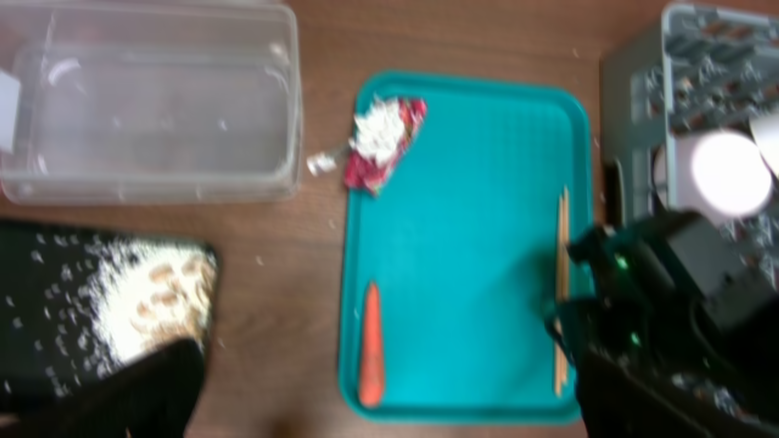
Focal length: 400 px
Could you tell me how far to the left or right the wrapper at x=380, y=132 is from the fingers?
left: 1.3 cm
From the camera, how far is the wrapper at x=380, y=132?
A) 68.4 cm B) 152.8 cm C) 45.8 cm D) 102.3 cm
C
